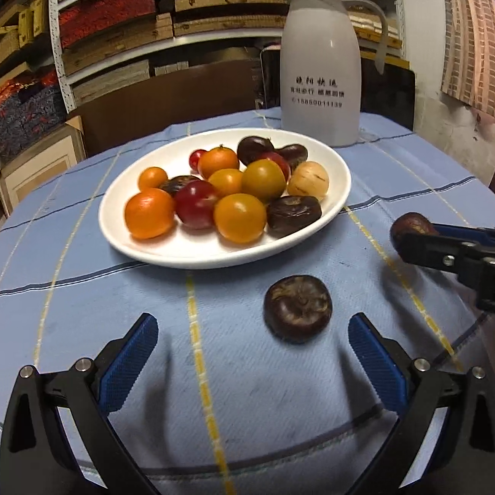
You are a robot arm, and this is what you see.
A laser rangefinder at the camera fires one pulse that strikes both the dark brown fruit located at 297,303 and the tall white thermos jug. Does the reflection off the dark brown fruit located at 297,303 come back later?
Options: no | yes
no
If an editor dragged the two together until they overlapped, respecting occlusion by depth, which of the tall white thermos jug or the dark brown fruit located at 297,303 would stay fully visible?
Options: the tall white thermos jug | the dark brown fruit
the dark brown fruit
